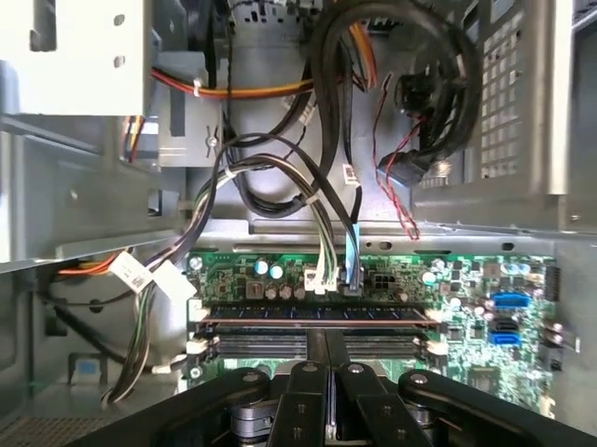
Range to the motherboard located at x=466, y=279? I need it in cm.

Maybe 24.1 cm.

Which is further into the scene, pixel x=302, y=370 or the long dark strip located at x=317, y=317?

The long dark strip located at x=317, y=317 is the farther one.

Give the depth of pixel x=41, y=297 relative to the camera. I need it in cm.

Estimated at 24.5 cm.

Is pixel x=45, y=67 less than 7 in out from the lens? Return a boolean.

True

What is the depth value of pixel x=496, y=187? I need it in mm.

It's 142 mm away.

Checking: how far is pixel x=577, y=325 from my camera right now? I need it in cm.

22.5 cm.

